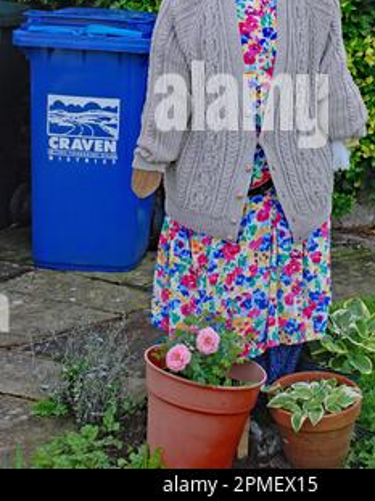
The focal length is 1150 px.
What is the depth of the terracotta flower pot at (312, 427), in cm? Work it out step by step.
Opposite edges: (314, 371), (314, 468)
Physical size ≈ 28.7 cm
Size in pixels = 468 − 371 = 97 px
Depth = focal length × physical size / size in pixels = 1150 × 28.7 / 97 = 340.3 cm
